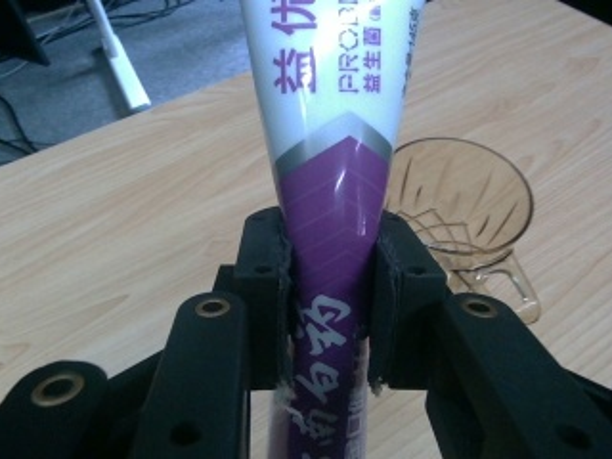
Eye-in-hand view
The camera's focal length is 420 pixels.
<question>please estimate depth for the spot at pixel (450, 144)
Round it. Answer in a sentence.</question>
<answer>The distance from the camera to the spot at pixel (450, 144) comes out to 24 centimetres.</answer>
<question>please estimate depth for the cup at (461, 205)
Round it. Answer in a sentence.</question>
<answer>The distance from the camera to the cup at (461, 205) comes out to 27 centimetres.</answer>
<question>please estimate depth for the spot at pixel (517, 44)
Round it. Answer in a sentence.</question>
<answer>The distance from the camera to the spot at pixel (517, 44) comes out to 46 centimetres.</answer>
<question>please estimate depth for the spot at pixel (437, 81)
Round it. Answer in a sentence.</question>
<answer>The distance from the camera to the spot at pixel (437, 81) comes out to 43 centimetres.</answer>
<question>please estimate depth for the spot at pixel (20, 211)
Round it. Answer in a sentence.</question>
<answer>The distance from the camera to the spot at pixel (20, 211) comes out to 34 centimetres.</answer>
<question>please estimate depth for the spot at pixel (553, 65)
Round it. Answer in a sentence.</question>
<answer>The distance from the camera to the spot at pixel (553, 65) comes out to 44 centimetres.</answer>
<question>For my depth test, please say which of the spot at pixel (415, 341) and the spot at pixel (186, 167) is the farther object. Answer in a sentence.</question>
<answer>When the spot at pixel (415, 341) and the spot at pixel (186, 167) are compared by camera distance, the farther is the spot at pixel (186, 167).</answer>
